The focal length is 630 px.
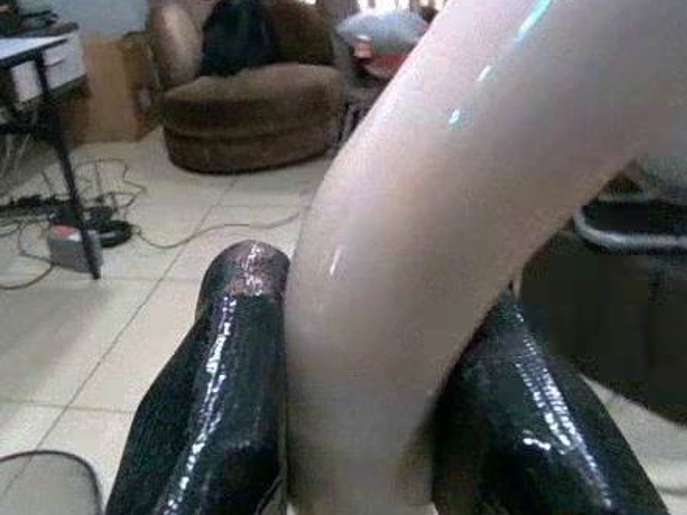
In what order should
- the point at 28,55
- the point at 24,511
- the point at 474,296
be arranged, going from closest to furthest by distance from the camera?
the point at 474,296 < the point at 24,511 < the point at 28,55

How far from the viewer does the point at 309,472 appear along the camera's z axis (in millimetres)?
77

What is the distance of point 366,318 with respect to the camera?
65 mm

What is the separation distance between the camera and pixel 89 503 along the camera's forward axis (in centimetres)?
82.9

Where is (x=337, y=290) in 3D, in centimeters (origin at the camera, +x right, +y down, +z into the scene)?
(-0.1, 0.3, 6.6)

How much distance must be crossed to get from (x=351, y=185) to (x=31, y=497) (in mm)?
946

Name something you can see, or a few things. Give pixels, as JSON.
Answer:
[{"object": "pale dustpan handle", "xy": [455, 215]}]

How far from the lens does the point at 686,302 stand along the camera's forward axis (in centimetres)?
103.1

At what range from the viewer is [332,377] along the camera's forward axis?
69 mm

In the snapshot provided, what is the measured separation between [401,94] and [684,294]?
1101mm

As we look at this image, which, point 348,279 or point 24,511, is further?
point 24,511

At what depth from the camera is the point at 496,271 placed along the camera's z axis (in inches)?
2.51

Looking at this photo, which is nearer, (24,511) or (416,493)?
(416,493)

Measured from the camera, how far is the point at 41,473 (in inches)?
32.89

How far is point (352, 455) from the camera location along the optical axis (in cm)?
7.3

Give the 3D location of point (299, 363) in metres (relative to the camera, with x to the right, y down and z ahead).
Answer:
(-0.005, 0.012, 0.071)
